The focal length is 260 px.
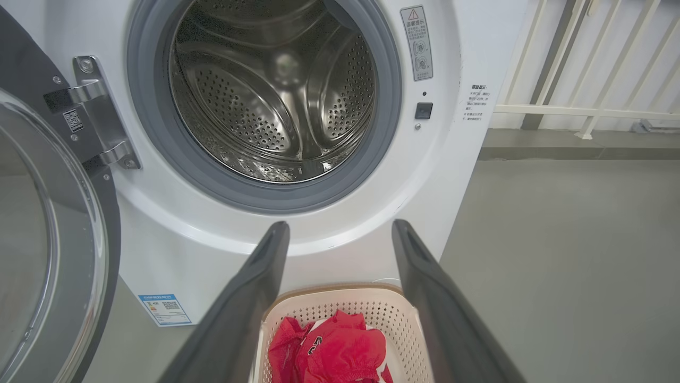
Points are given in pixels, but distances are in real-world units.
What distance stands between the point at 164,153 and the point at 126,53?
0.12m

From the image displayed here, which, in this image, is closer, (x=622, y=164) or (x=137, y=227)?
(x=137, y=227)

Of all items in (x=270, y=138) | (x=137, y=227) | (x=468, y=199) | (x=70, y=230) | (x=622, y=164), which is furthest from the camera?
(x=622, y=164)

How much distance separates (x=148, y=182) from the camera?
37.1 cm

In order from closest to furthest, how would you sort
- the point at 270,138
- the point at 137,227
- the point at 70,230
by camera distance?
the point at 70,230, the point at 137,227, the point at 270,138

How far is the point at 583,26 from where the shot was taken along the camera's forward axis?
45.69 inches

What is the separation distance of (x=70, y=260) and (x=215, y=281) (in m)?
0.25

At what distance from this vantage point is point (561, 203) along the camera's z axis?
41.20 inches

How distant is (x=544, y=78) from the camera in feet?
4.29

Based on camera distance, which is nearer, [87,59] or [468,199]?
[87,59]

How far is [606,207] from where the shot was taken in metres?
1.02

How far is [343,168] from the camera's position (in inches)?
16.76

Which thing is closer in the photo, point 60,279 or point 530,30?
point 60,279

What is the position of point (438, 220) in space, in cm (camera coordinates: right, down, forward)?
(17.3, 2.3, 46.1)

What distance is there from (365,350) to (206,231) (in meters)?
0.34

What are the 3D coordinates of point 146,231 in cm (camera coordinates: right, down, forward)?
(-30.6, 3.7, 39.6)

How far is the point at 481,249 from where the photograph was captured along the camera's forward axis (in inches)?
32.28

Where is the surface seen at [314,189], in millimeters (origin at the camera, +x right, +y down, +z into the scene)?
(-46, -31, 430)

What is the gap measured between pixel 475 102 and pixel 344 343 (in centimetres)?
41.8

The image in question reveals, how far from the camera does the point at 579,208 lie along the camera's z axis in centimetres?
102.4

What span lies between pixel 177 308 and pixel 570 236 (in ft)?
3.94

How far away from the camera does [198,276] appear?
18.45 inches

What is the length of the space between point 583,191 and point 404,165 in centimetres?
122.7
